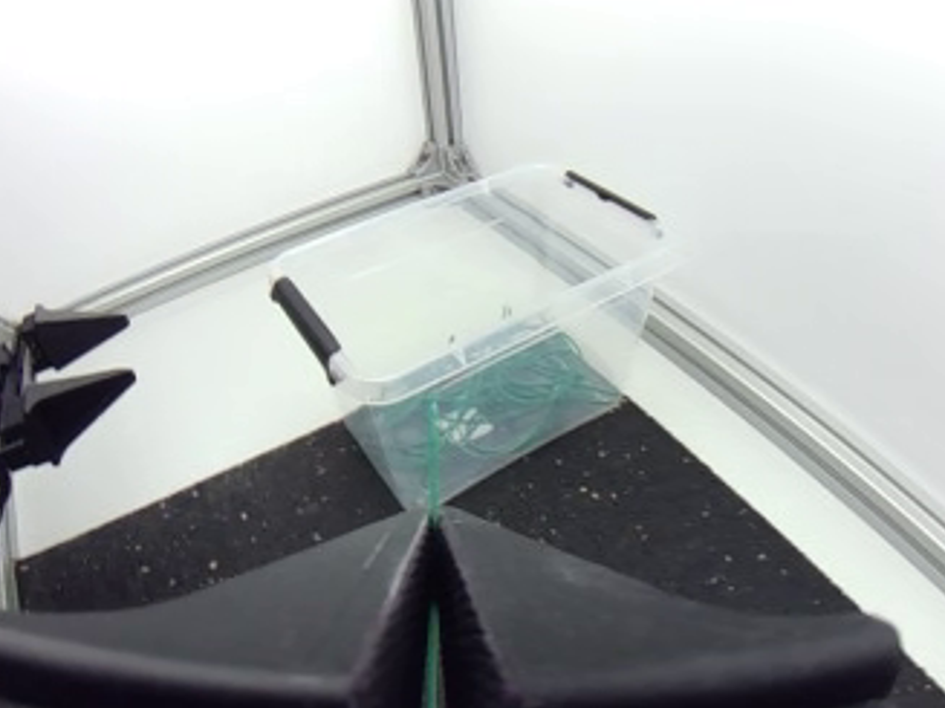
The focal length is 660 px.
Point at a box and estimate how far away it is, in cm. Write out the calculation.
Position in the image: (463, 307)
Opposite edges: (431, 198), (563, 432)
Size in the image = √((563 − 431)² + (432 − 198)²) = 269 px
Actual size ≈ 23.2 cm
Depth = focal length × actual size ÷ size in the image = 660 × 23.2 ÷ 269 = 56.9 cm
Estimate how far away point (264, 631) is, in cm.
4.9
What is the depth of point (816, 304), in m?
0.512
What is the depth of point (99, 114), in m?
0.692
